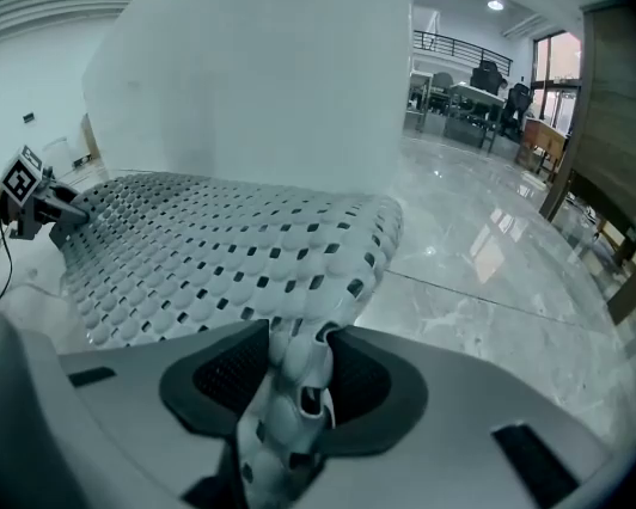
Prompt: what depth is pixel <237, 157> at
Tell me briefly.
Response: About 31cm from the camera.

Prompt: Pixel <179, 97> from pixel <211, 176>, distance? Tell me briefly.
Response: Around 22cm, point to point.

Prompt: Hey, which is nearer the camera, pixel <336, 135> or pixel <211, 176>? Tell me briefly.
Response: Pixel <336, 135> is closer.

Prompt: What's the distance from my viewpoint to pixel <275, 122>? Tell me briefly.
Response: Roughly 26cm from the viewpoint.

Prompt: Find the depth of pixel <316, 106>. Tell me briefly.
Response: Looks like 23cm.

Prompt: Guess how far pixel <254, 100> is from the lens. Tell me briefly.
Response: About 24cm from the camera.

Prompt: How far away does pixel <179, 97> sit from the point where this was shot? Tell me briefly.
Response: That's 25cm.

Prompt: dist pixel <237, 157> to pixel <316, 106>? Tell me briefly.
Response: 19cm

